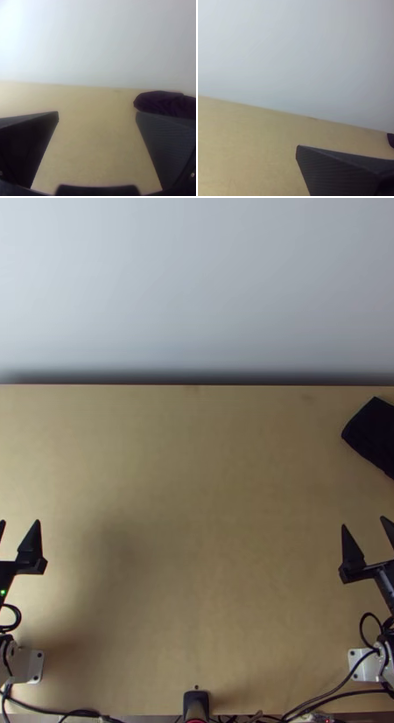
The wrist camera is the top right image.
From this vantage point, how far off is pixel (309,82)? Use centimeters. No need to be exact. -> Estimated at 74 cm.
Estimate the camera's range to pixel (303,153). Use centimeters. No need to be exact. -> Close to 10 cm.
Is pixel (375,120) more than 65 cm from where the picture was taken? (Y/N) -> Y.
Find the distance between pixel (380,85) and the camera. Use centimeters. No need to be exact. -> It's 90 cm away.
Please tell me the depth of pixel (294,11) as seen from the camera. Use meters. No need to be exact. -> The depth is 0.63 m.
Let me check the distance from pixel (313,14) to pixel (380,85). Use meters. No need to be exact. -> Somewhere around 0.54 m.
